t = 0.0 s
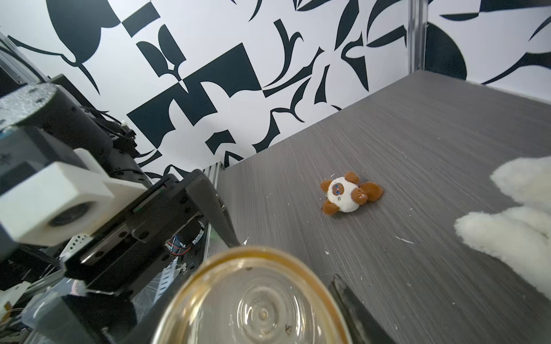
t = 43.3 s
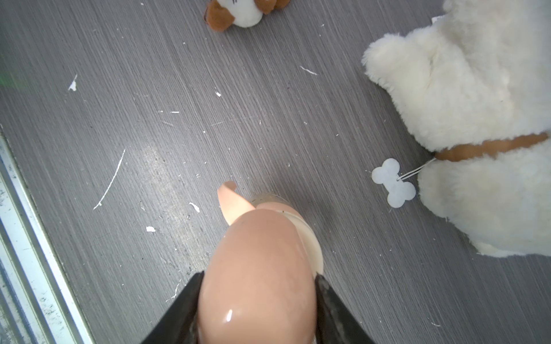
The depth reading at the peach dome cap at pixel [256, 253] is 7.8 centimeters.
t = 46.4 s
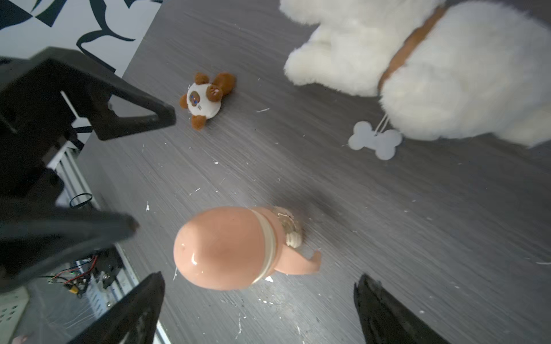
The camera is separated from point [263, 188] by 29.7 centimeters.
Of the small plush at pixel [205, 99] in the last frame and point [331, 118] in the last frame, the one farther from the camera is the small plush at pixel [205, 99] in the last frame.
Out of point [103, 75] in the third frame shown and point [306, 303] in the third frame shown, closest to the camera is point [103, 75] in the third frame shown.
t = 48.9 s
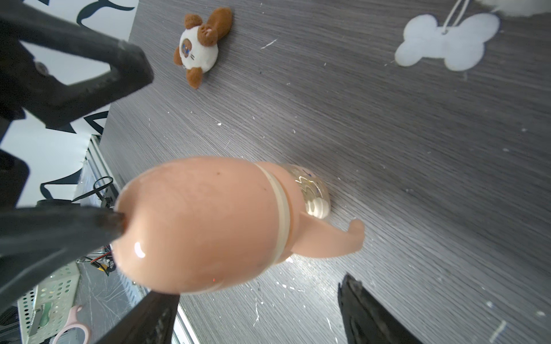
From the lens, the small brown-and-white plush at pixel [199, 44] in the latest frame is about 26.5 centimeters away.
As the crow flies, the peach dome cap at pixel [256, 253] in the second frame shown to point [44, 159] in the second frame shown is 31.4 centimeters.
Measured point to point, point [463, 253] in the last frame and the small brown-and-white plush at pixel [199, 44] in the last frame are 34.2 centimeters apart.
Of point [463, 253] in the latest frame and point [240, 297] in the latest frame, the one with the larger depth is point [240, 297] in the latest frame.
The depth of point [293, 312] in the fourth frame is 20.4 centimeters.
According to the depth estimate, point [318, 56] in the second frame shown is 24.2 centimeters from the camera.
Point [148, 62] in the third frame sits 48.3 centimeters from the camera.
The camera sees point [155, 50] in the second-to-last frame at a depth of 48.0 centimeters.
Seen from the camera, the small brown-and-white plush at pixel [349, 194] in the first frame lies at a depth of 35.2 centimeters.
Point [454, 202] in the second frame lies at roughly 17.3 centimeters from the camera.
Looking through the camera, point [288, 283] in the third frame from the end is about 7.3 centimeters away.
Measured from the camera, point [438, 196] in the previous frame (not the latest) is 21.2 centimeters away.
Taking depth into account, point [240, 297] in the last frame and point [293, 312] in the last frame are 7.4 centimeters apart.
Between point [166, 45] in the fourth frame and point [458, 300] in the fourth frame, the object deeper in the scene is point [166, 45] in the fourth frame.
